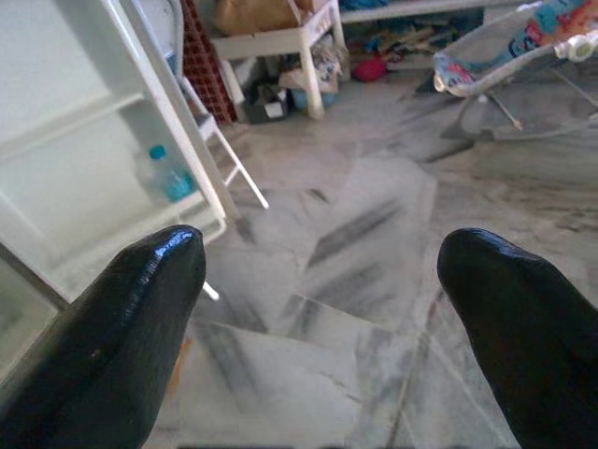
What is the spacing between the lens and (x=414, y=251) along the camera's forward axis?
1.044m

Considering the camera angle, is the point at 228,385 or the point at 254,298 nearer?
the point at 228,385

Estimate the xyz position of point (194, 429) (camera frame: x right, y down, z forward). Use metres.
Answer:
(-0.233, 0.451, 0.834)

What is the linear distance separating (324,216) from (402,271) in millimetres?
332

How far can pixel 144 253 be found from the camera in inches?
2.98

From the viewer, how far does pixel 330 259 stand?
3.581 feet

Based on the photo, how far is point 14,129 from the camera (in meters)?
0.612

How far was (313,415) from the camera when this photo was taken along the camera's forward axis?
804 millimetres

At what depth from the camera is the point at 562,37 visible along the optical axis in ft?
4.289

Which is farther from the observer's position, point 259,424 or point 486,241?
point 259,424

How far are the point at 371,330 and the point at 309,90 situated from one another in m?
1.134

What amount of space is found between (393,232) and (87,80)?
828 millimetres

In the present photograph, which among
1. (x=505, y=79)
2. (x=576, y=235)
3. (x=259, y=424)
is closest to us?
(x=259, y=424)

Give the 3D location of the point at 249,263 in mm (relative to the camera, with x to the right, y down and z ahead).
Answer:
(-158, 120, 1158)

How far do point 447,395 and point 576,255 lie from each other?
479 mm

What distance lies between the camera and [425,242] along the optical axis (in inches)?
41.59

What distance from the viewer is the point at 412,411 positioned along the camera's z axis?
768 mm

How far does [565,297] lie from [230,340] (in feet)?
3.214

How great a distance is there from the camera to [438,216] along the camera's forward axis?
3.664 feet

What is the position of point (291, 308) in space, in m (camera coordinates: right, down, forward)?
(-0.027, 0.222, 1.003)

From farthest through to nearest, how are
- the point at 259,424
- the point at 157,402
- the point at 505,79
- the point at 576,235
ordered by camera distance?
the point at 505,79 > the point at 576,235 > the point at 259,424 > the point at 157,402

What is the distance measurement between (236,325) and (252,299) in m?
0.086

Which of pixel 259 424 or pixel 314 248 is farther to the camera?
pixel 314 248
